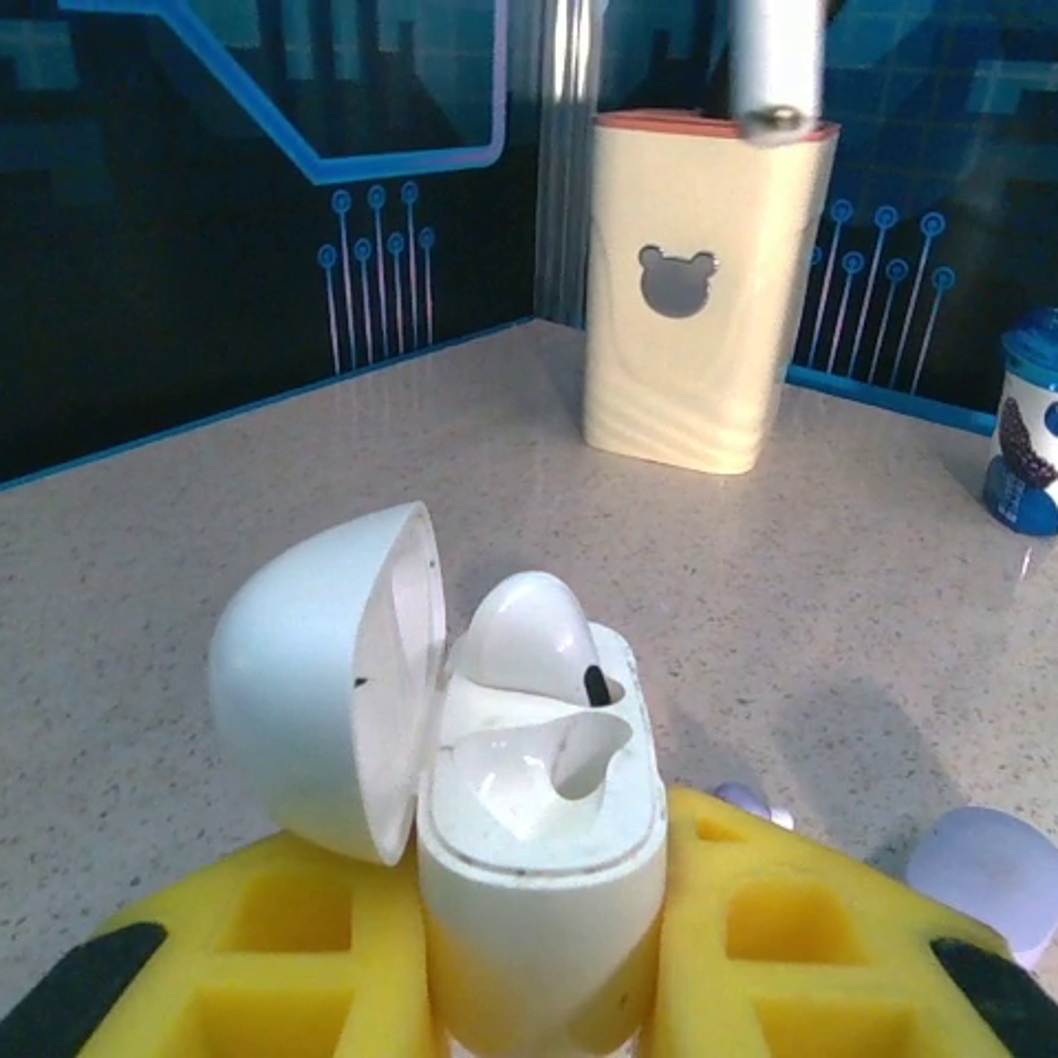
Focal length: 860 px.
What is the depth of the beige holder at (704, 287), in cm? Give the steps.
Real size ≈ 20.3 cm
Edges: (685, 468), (717, 119)
Apparent size = √((717 − 685)² + (468 − 119)²) = 350 px
Distance from the camera = focal length × real size / apparent size = 860 × 20.3 / 350 = 49.9 cm
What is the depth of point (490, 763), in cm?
7.1
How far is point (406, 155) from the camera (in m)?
0.702
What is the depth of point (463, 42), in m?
0.708
